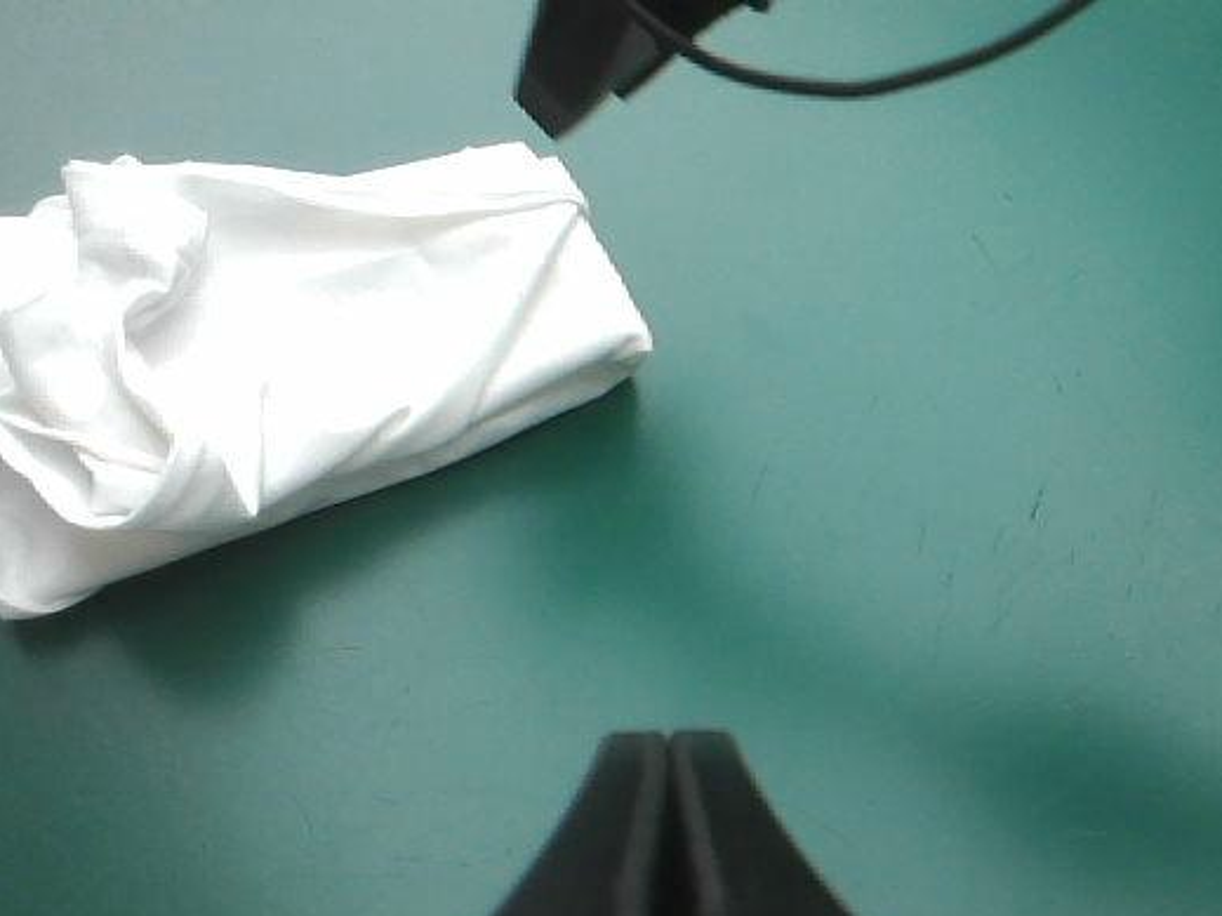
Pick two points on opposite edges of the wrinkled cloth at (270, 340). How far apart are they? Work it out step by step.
True size ≈ 12.7 cm
Edge pixels: (204, 164), (331, 503)
Size in the image = √((331 − 204)² + (503 − 164)²) = 362 px
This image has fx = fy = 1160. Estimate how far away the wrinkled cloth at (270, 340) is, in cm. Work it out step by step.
Distance = focal length × true size / size in the image = 1160 × 12.7 / 362 = 40.7 cm
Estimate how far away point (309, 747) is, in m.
0.39
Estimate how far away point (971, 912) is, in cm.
38.4
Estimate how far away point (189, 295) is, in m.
0.40
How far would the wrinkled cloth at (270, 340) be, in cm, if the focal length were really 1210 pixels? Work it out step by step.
Distance = focal length × true size / size in the image = 1210 × 12.7 / 362 = 42.5 cm
